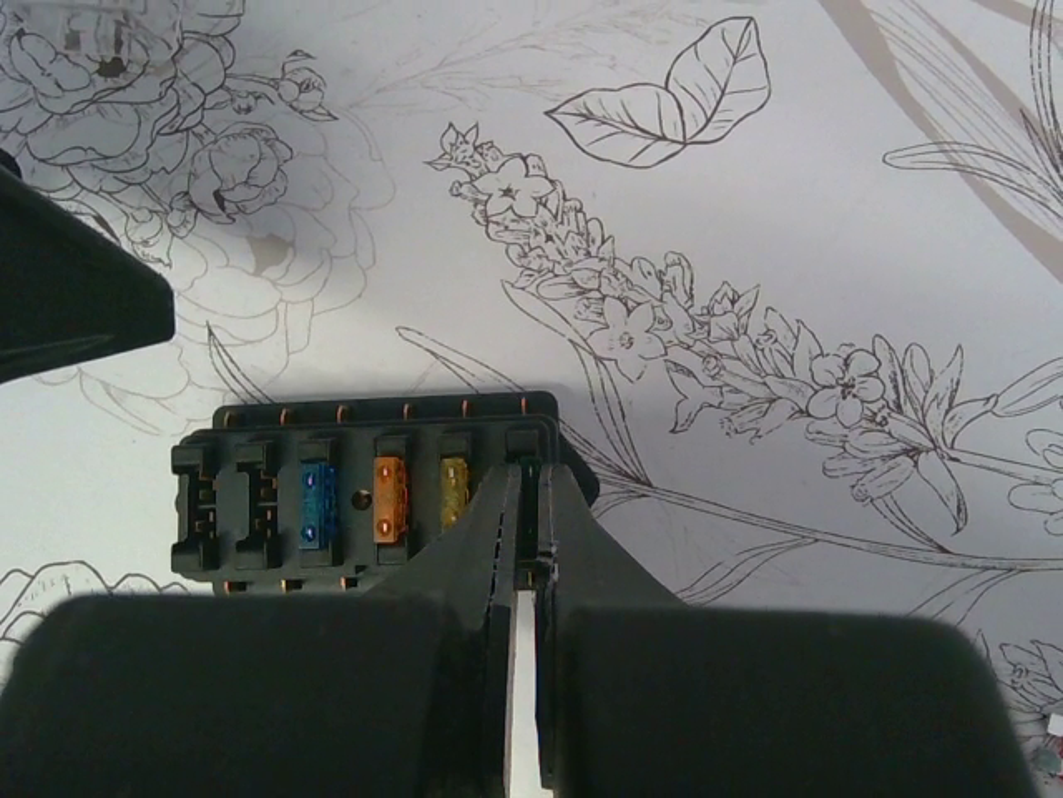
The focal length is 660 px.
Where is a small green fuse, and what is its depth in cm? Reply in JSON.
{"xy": [452, 466], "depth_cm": 15.2}
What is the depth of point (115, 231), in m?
0.19
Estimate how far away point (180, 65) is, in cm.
19.6
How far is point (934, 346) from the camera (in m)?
0.18
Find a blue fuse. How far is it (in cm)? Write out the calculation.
Position in the image: (319, 474)
Edge pixels: (318, 463), (318, 549)
Size in pixels = 549 - 463 = 86 px
Physical size: about 2.0 cm
Depth = focal length * physical size / size in pixels = 660 * 2.0 / 86 = 15.3 cm
